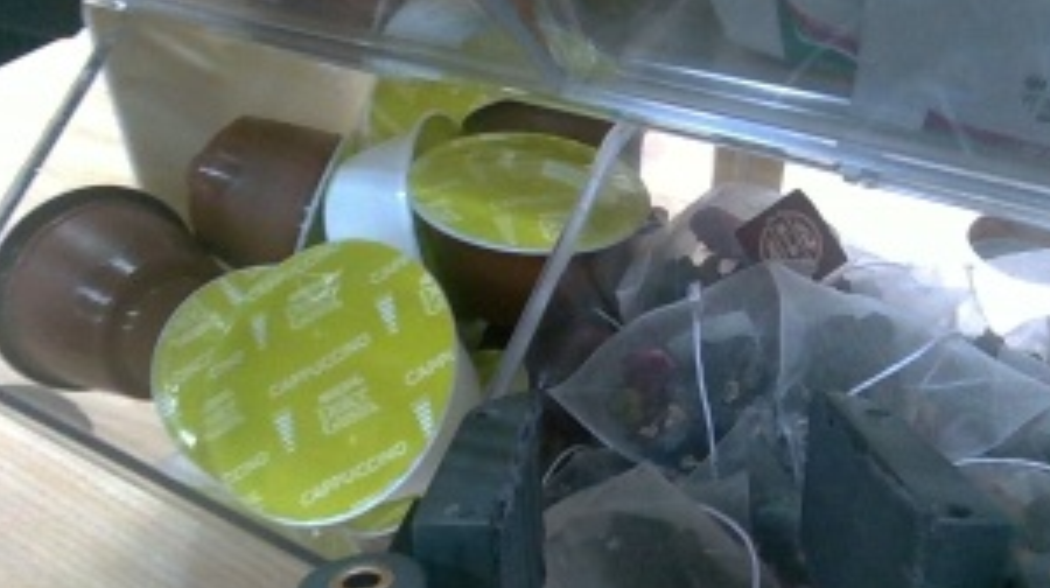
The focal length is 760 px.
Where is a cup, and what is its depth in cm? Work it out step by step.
Position in the image: (99, 260)
Opposite edges: (38, 379), (146, 195)
Apparent size = √((146 - 38)² + (379 - 195)²) = 213 px
True size ≈ 4.9 cm
Distance from the camera = focal length × true size / apparent size = 760 × 4.9 / 213 = 17.5 cm
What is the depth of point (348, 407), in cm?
13.3
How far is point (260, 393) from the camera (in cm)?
13.9
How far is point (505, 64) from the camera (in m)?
0.123
